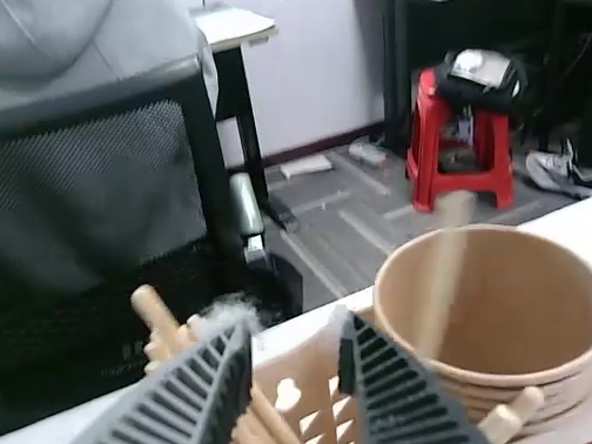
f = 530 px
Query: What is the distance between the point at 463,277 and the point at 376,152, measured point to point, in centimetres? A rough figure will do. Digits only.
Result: 213
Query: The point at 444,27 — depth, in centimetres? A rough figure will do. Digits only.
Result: 207
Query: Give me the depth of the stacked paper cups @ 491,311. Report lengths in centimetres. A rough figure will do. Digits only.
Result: 22
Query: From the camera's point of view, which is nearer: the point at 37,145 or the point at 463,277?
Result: point at 463,277
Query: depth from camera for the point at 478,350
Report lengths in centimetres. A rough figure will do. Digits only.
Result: 23
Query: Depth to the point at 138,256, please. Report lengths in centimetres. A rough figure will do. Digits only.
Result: 66
